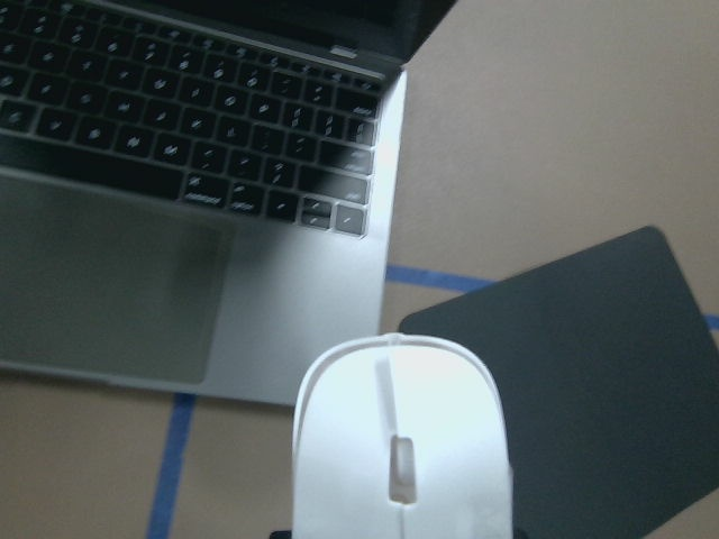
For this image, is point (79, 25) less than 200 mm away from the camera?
no
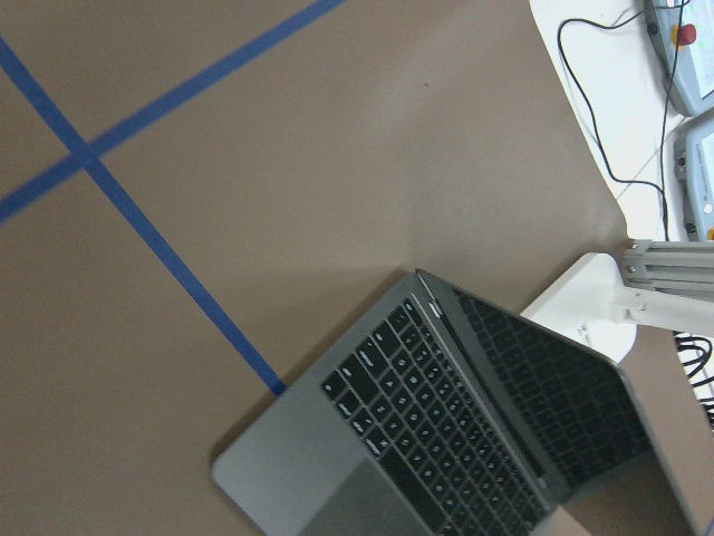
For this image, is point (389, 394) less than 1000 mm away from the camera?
yes
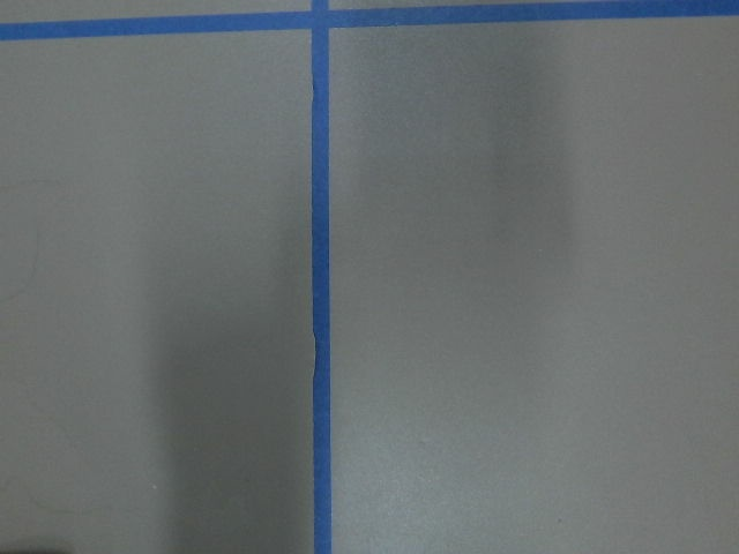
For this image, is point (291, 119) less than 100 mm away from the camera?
no
